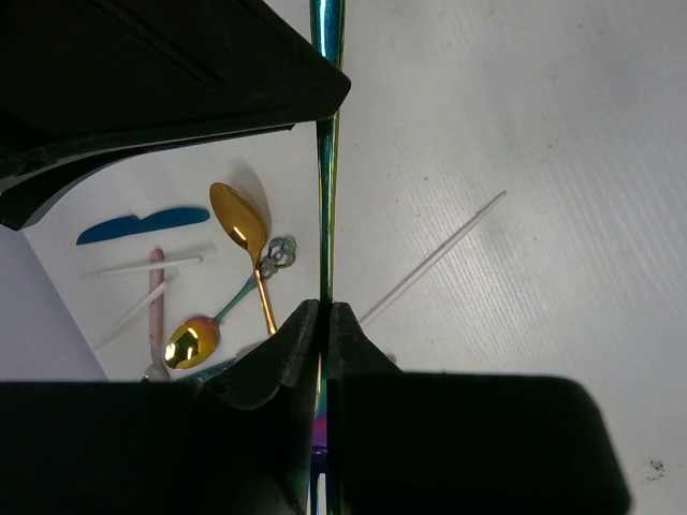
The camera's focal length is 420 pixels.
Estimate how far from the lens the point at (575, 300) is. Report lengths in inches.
About 9.9 in from the camera.

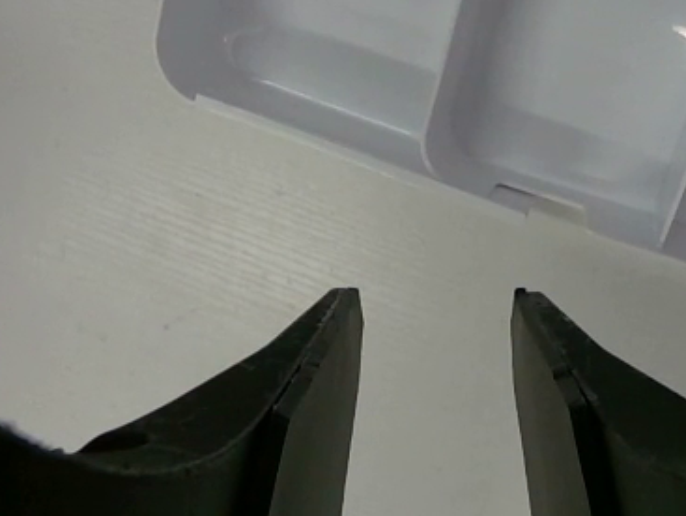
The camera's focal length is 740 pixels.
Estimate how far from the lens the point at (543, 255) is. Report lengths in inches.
About 10.5 in from the camera.

